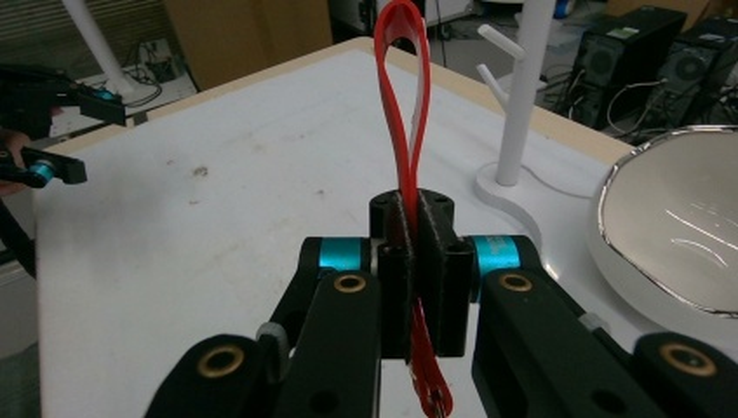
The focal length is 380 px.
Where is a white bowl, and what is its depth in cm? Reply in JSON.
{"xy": [662, 239], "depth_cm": 27.6}
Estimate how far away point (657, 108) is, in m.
1.391
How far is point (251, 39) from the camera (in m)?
1.828
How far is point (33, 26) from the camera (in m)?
2.280
